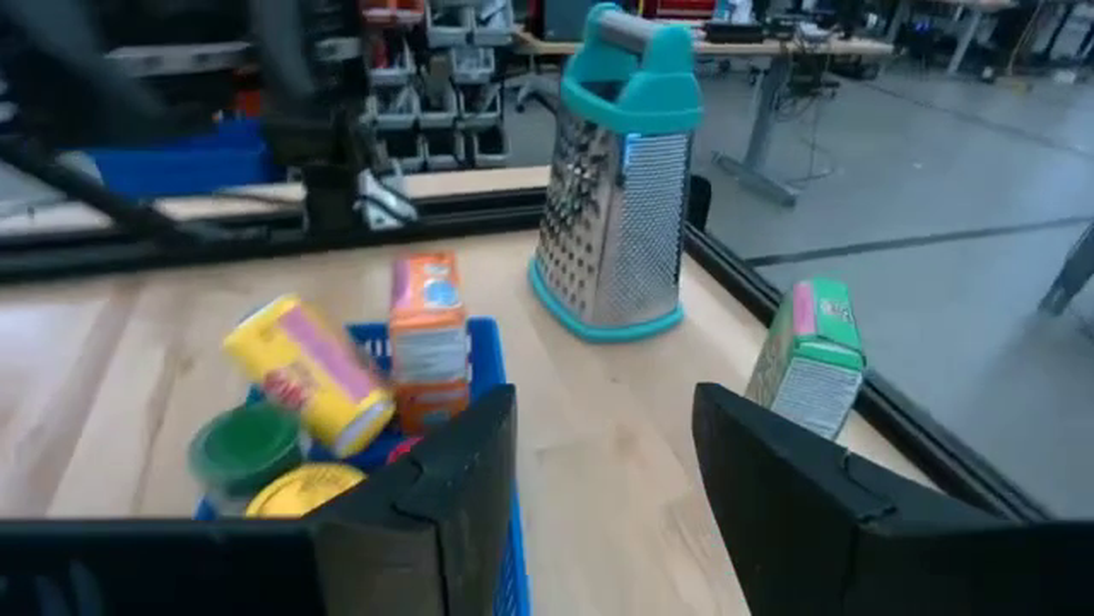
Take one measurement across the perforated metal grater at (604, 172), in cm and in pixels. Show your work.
Actual size ≈ 11.6 cm
Edges: (552, 167), (688, 180)
Size in the image = sqrt((688 - 552)^2 + (180 - 167)^2) = 137 px
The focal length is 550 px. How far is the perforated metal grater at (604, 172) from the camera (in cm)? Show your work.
Distance from the camera = focal length * actual size / size in the image = 550 * 11.6 / 137 = 46.6 cm
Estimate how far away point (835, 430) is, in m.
0.304
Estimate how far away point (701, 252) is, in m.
0.588
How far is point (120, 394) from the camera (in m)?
0.391
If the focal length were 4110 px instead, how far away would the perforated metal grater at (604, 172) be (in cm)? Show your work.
Distance from the camera = focal length * actual size / size in the image = 4110 * 11.6 / 137 = 348.0 cm
